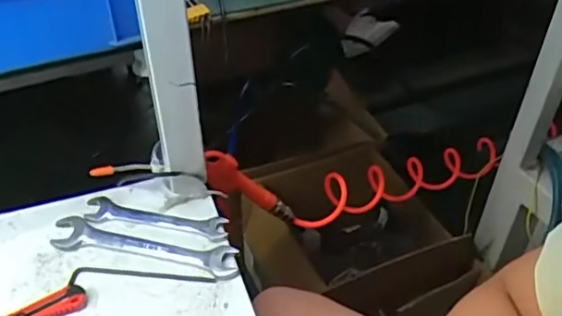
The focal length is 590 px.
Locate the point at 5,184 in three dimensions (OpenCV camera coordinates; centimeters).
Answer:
(-63.9, 6.1, 135.8)

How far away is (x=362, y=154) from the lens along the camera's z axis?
1194 millimetres

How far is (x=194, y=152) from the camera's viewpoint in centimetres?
62.8

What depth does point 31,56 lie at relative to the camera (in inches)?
23.63

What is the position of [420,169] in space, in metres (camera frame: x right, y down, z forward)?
(0.240, 0.020, 1.013)

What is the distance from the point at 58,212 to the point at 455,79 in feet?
5.110

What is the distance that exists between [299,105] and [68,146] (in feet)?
1.631

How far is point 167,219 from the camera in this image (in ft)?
2.056

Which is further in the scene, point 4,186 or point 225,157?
point 4,186

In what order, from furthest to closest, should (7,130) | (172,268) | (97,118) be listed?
(7,130) → (97,118) → (172,268)

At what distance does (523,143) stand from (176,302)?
26.00 inches

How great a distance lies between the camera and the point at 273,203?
0.776 m

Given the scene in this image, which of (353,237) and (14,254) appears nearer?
(14,254)

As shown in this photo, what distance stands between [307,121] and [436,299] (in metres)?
0.509

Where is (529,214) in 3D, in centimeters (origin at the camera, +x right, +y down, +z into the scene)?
(42.9, 9.8, 101.2)

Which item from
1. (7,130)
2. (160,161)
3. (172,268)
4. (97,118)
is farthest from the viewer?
(7,130)

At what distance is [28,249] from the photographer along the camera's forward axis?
597 millimetres

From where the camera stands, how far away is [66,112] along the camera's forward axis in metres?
1.169

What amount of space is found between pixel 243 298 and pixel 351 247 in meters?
0.742

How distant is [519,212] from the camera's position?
103.9cm

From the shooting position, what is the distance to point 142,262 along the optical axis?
1.922 feet

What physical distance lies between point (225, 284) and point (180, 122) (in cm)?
16.9
